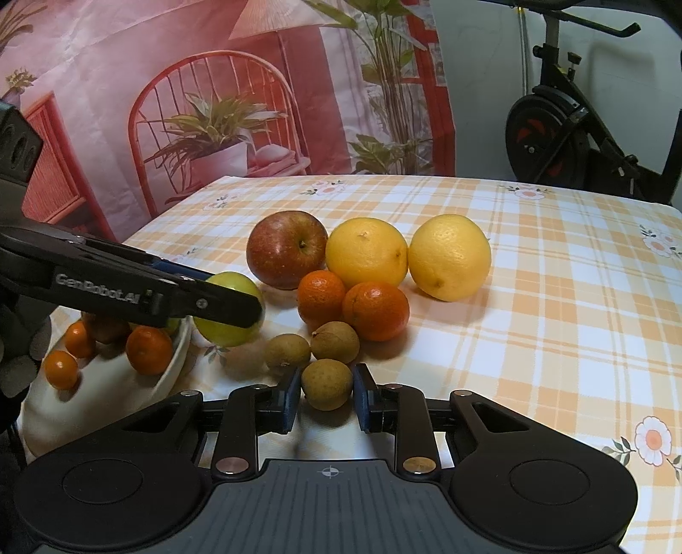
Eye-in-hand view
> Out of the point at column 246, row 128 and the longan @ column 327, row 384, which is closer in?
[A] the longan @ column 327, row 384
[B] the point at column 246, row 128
A
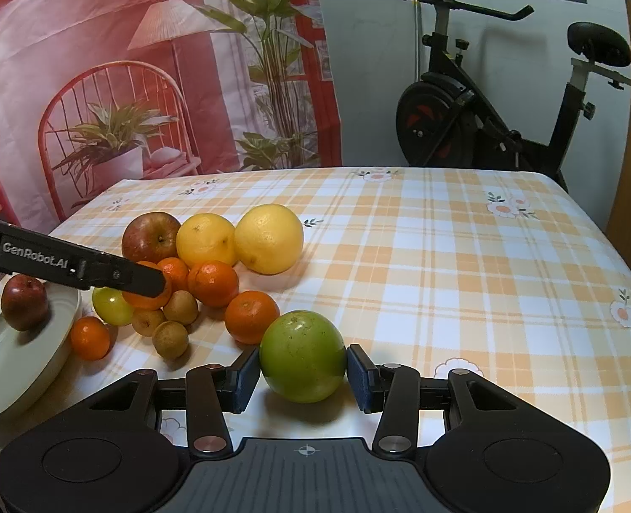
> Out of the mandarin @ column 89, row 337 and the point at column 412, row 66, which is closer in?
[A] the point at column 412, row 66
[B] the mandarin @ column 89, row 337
B
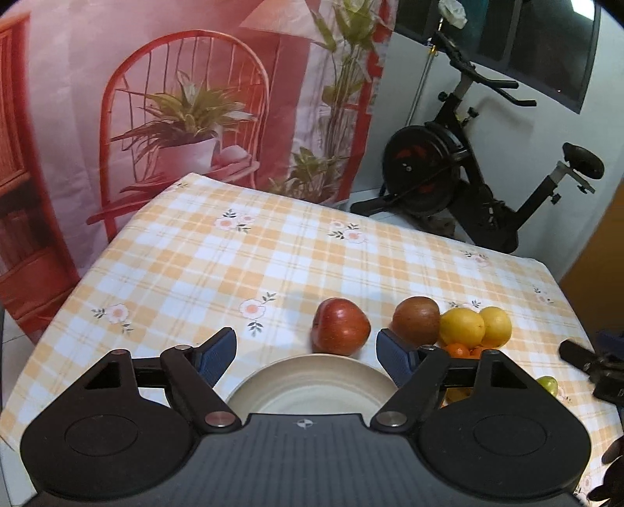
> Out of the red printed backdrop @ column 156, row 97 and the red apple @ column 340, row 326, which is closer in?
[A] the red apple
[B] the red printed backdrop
A
